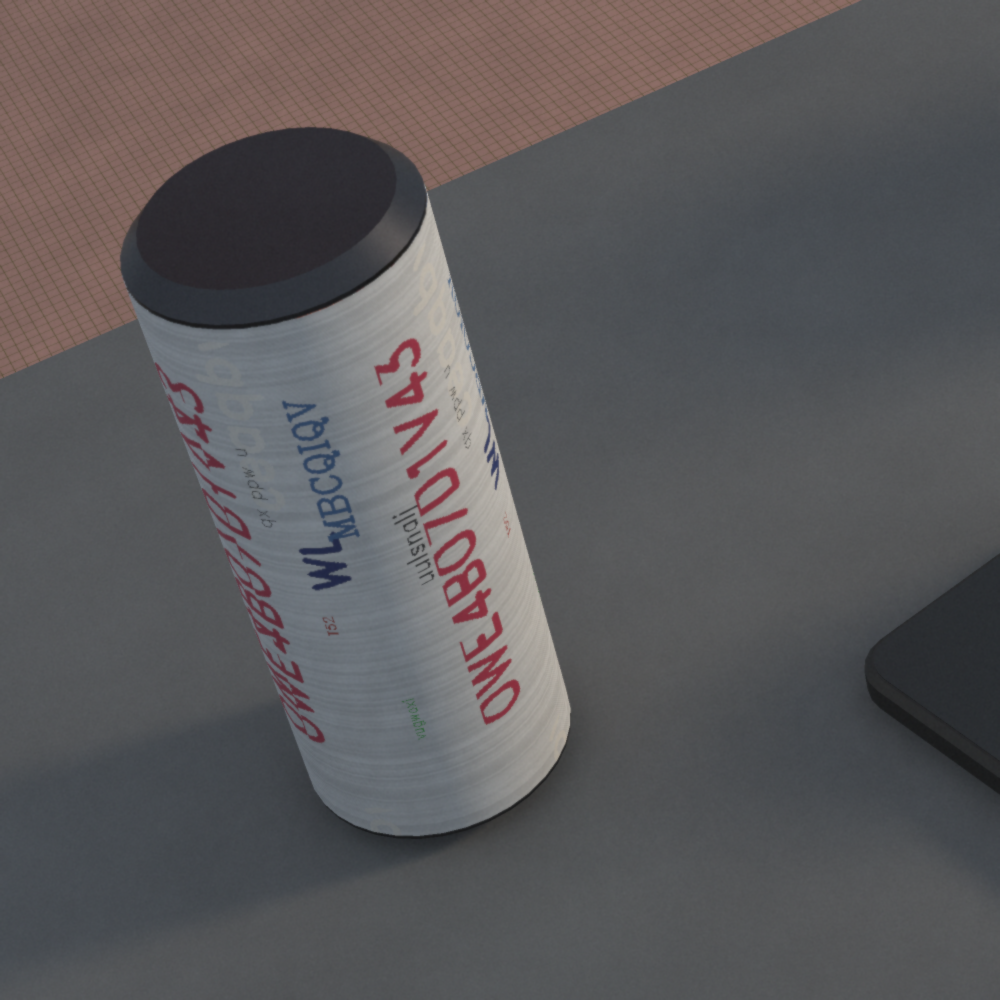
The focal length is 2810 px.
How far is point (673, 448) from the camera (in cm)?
60.9
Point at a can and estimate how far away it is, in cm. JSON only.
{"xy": [353, 474], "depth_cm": 47.4}
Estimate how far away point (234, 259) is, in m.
0.459
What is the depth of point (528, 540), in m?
0.597
